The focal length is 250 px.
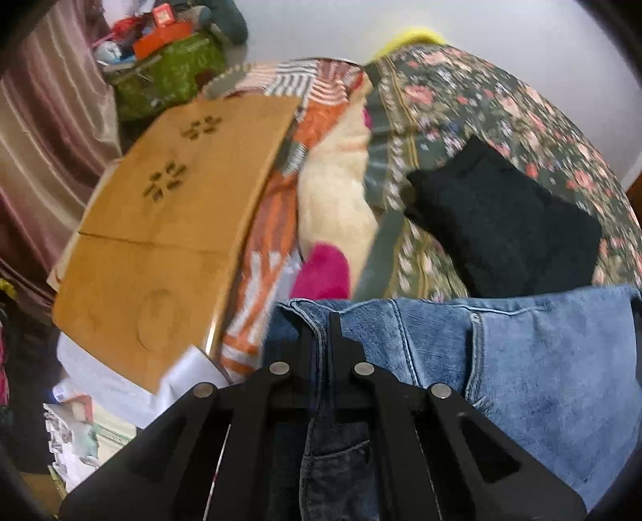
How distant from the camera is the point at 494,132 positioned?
0.976ft

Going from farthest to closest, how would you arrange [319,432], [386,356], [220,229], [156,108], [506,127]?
[156,108] > [506,127] > [220,229] > [386,356] > [319,432]

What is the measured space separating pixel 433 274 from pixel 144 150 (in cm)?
50.8

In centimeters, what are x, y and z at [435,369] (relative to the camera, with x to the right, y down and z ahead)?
(5.9, 5.8, 11.0)

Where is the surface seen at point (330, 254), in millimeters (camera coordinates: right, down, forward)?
(7, -3, 197)

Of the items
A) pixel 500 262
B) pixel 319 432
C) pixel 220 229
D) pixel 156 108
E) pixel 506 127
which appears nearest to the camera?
pixel 319 432

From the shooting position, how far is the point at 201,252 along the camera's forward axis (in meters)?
0.247

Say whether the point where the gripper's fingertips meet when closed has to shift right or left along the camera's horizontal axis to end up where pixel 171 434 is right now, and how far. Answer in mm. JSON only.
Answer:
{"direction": "left", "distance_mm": 40}

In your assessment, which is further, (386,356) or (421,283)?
(421,283)

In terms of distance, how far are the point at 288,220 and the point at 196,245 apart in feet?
0.396

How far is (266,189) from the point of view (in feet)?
1.091

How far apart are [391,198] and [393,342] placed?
0.599 feet

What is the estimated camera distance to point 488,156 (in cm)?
26.8

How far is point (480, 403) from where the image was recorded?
94 mm

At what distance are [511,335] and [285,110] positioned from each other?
44.6 cm

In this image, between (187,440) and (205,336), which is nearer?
(187,440)

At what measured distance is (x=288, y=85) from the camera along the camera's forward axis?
50.9 cm

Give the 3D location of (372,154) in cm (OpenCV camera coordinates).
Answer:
(6.4, -13.2, 28.9)

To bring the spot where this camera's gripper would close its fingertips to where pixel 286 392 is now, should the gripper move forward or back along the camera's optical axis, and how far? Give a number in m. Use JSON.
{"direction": "back", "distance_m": 0.062}

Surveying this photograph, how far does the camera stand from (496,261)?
192mm

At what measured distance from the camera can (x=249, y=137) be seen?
0.338m

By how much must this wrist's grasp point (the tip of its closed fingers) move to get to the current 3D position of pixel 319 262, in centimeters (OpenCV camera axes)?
(-0.2, -3.1, 6.7)

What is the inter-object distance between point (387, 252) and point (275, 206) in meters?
0.187

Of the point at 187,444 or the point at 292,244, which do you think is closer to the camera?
the point at 187,444

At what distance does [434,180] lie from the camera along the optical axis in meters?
0.234

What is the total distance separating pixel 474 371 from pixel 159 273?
30.1cm

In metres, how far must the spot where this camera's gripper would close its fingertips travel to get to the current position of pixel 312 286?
0.059
